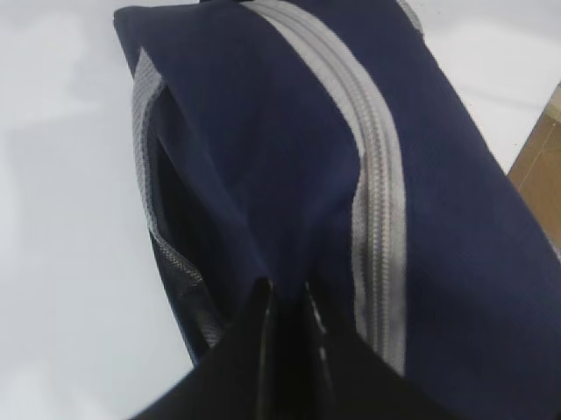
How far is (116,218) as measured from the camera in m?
0.377

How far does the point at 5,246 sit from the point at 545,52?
1.710ft

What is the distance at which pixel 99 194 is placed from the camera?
0.384 meters

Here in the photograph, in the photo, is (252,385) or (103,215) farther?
(103,215)

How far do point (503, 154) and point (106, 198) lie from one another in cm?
35.2

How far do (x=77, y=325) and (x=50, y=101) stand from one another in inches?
8.46

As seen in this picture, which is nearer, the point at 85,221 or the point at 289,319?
the point at 289,319

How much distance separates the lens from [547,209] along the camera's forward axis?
1.113m

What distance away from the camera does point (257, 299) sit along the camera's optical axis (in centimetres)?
10.1

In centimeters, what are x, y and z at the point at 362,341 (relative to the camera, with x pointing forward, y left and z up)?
(8.5, -1.6, -2.8)

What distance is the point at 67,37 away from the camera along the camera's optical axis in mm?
438

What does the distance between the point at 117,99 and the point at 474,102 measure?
1.098 ft

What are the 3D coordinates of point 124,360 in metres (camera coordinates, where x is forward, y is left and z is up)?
(0.339, 0.123, -0.128)

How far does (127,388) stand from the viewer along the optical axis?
0.332 m

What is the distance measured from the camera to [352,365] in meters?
0.076

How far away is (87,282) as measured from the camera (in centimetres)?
36.0

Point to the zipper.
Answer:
(377, 201)

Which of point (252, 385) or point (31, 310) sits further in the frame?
point (31, 310)
